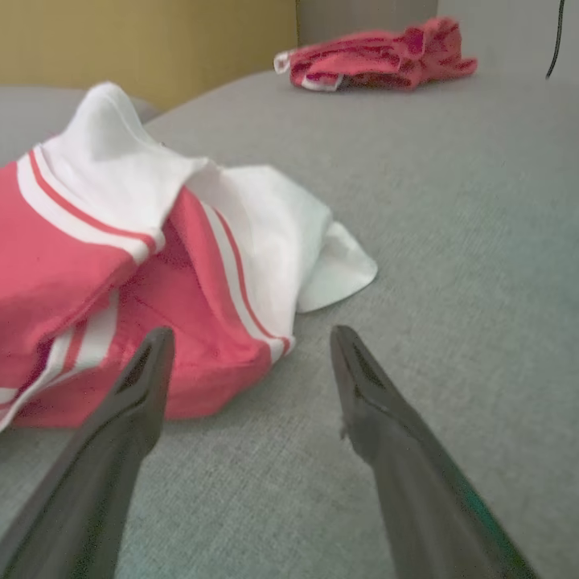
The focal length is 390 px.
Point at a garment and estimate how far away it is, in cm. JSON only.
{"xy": [383, 59], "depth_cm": 35.4}
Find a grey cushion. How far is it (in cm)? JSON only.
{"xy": [501, 183], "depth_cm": 23.9}
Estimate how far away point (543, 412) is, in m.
0.137
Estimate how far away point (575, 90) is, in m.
0.350
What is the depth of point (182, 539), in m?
0.117
